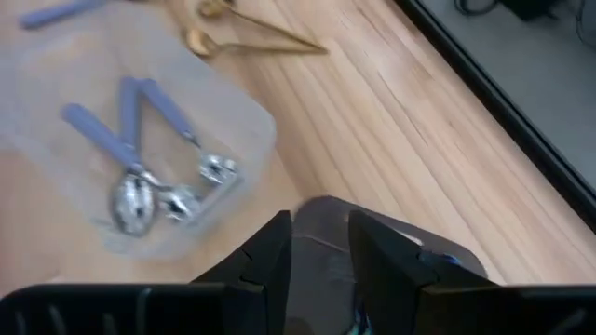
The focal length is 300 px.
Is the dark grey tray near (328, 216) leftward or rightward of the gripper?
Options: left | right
right
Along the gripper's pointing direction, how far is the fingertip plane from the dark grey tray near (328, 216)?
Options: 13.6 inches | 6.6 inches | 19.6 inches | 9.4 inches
6.6 inches
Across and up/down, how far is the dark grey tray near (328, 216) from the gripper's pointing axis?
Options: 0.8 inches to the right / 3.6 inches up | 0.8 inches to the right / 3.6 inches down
0.8 inches to the right / 3.6 inches down
